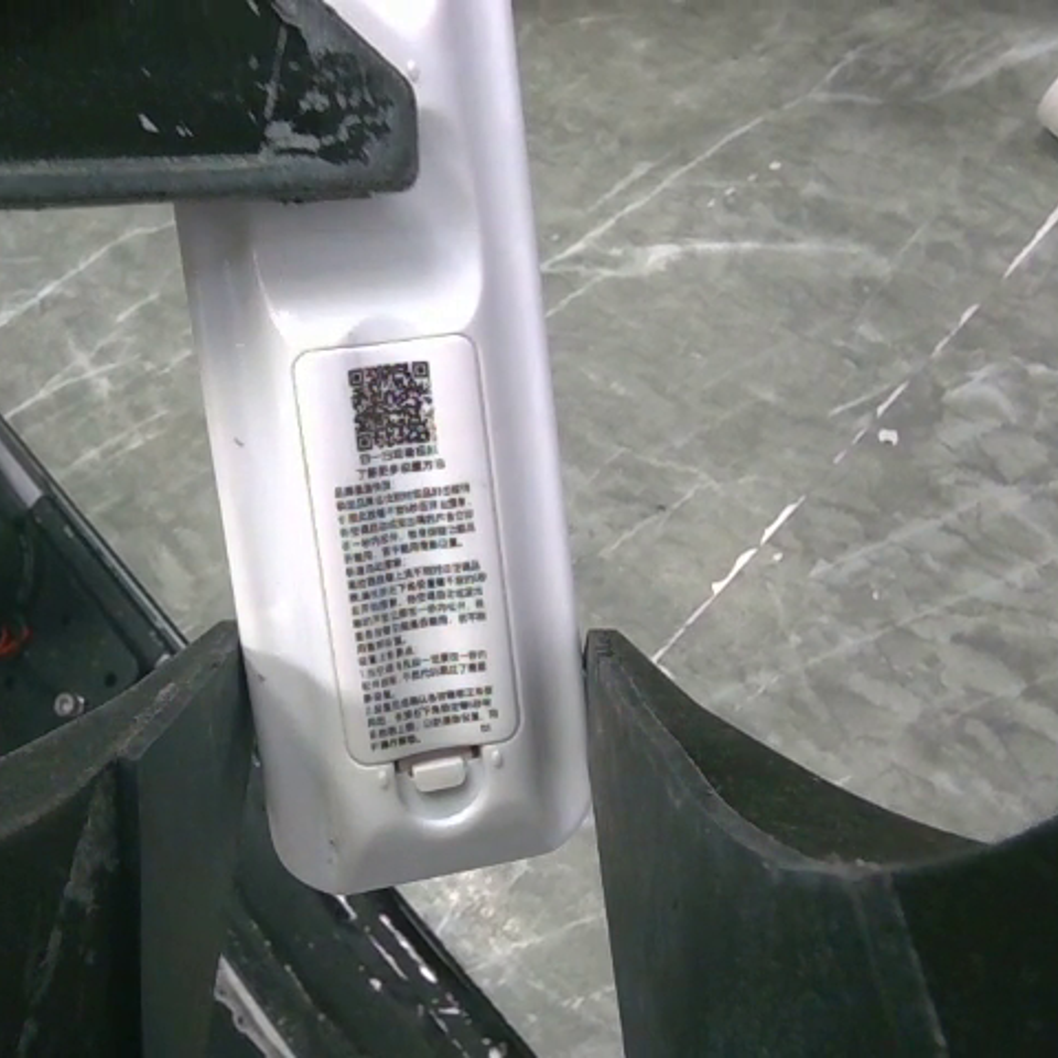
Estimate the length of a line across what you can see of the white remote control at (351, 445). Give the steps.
Physical size ≈ 4.6 cm
Edges: (214, 461), (553, 423)
Size in the image = sqrt((553 - 214)^2 + (461 - 423)^2) = 341 px
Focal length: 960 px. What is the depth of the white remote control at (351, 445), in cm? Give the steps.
Distance from the camera = focal length * physical size / size in the image = 960 * 4.6 / 341 = 13.0 cm
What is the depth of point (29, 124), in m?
0.105
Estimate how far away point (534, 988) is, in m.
0.347
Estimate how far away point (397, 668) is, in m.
0.129
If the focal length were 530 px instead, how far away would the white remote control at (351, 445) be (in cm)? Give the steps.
Distance from the camera = focal length * physical size / size in the image = 530 * 4.6 / 341 = 7.1 cm
